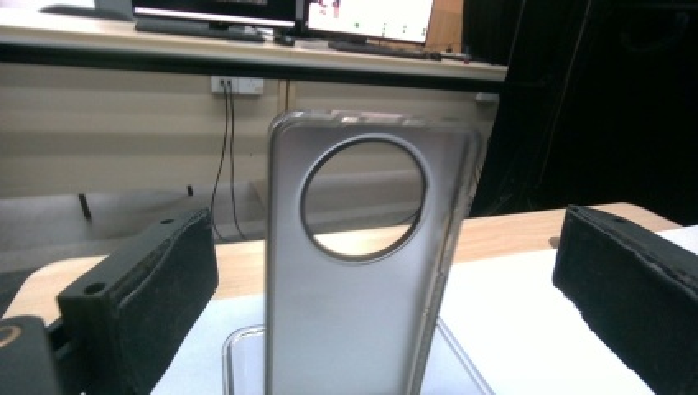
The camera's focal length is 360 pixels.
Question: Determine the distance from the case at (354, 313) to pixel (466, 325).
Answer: Approximately 5.9 inches.

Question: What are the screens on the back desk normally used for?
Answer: They are used to display images and text from a computer.

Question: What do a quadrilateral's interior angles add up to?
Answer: The interior angles of a quadrilateral add up to 360 degrees.

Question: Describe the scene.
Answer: A greyish phone case with a large round cutout stands upright between two black gripper fingers, with a clear-edged item lying flat beneath it. They are on a light wooden table partly covered in white. Behind is a desk with computer screens, and the right side of the background is dark.

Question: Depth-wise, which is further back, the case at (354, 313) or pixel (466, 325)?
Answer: Pixel (466, 325).

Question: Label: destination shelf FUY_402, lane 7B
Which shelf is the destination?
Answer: FUY_402

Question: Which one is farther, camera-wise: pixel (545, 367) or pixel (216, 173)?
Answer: Pixel (216, 173).

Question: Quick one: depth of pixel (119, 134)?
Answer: Approximately 44.0 inches.

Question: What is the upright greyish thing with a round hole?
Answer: A phone case

